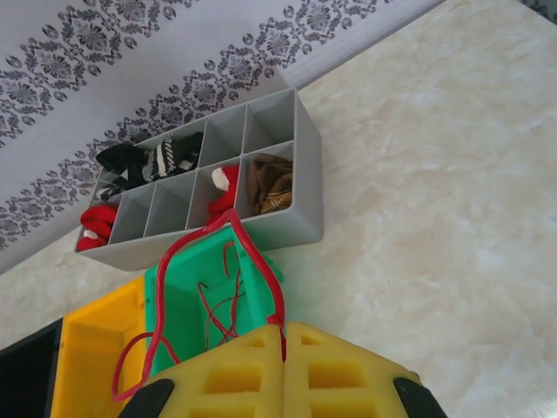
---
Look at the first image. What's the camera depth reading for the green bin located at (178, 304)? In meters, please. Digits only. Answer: 0.367
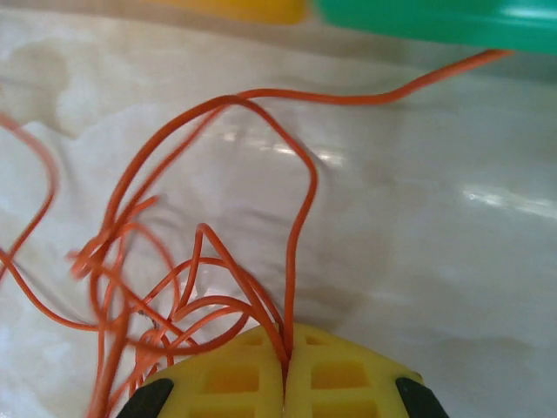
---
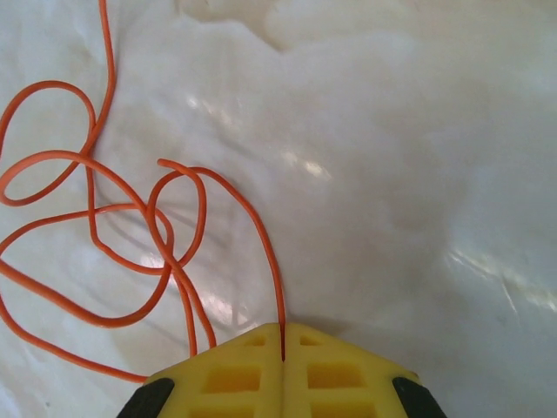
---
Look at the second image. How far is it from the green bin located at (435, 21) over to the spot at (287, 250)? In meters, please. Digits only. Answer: 0.060
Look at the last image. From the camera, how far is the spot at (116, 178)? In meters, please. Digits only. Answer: 0.106
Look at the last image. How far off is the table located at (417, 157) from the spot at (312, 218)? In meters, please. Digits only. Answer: 0.031
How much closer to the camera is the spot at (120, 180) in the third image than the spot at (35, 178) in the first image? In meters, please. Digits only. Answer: 0.412
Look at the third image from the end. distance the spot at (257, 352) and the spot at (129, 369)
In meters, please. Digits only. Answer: 0.402
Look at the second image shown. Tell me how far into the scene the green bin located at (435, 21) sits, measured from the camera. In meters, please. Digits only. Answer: 0.048
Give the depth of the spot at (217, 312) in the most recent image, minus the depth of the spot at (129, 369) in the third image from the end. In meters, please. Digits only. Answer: -0.300
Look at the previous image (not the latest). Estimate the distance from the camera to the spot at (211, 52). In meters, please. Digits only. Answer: 0.088
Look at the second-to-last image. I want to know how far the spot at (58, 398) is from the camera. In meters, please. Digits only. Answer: 0.129
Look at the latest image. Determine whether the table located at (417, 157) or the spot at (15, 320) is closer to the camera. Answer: table located at (417, 157)
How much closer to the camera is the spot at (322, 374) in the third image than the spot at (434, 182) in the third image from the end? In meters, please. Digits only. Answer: 0.268
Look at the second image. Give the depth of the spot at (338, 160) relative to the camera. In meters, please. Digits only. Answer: 0.083
